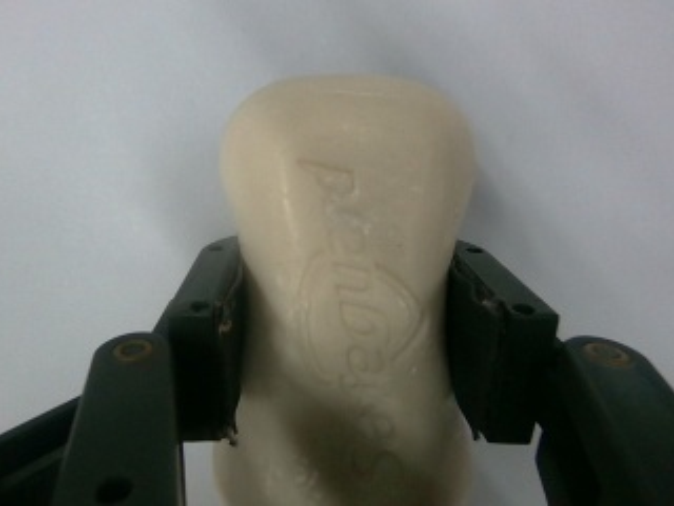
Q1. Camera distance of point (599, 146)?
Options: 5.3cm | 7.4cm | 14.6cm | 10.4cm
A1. 14.6cm

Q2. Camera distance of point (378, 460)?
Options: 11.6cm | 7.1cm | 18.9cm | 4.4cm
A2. 7.1cm

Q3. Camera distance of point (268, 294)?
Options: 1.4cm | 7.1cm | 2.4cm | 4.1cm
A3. 7.1cm

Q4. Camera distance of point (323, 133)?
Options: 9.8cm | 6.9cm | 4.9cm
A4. 6.9cm

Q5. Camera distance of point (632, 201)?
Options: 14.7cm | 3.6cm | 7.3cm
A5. 14.7cm

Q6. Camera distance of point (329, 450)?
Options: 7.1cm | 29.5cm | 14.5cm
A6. 7.1cm

